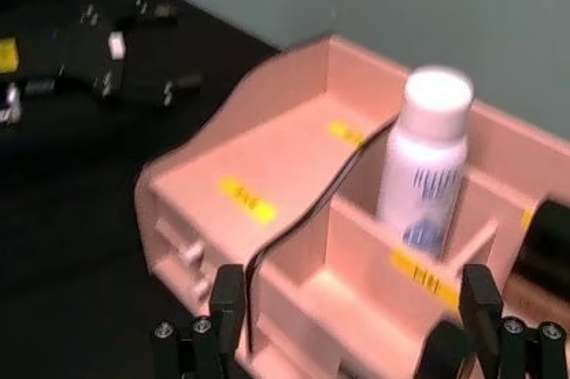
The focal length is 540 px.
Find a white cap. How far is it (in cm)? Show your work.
Location: (439, 93)
Edges: (404, 96), (467, 110)
Apparent size = sqrt((467 - 404)^2 + (110 - 96)^2) = 65 px
True size ≈ 3.2 cm
Distance = focal length * true size / apparent size = 540 * 3.2 / 65 = 26.6 cm
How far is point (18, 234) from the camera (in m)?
0.419
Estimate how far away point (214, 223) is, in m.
0.332
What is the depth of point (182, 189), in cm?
35.4
